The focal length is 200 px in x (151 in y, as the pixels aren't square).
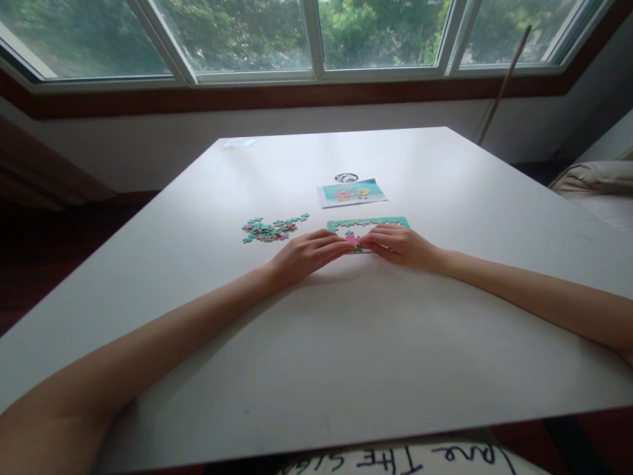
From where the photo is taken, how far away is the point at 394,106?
1243 millimetres

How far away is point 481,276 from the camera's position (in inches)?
8.76

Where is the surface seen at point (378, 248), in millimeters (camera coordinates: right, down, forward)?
(87, 20, 274)

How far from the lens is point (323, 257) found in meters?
0.264

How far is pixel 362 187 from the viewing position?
46.7 centimetres

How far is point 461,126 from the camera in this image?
1.243 meters

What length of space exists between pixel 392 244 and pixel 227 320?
235 millimetres

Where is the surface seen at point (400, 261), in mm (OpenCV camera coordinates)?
(115, 44, 262)

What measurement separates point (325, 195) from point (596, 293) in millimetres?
452

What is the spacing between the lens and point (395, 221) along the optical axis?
1.203ft

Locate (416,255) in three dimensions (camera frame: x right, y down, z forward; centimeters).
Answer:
(13.2, 3.1, 25.1)

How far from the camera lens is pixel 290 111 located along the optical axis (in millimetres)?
1351

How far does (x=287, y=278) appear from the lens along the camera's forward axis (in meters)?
0.267

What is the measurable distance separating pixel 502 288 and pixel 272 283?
11.06 inches

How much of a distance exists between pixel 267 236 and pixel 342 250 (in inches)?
6.58

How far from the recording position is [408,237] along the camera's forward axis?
255mm

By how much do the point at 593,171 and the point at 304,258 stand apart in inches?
64.60
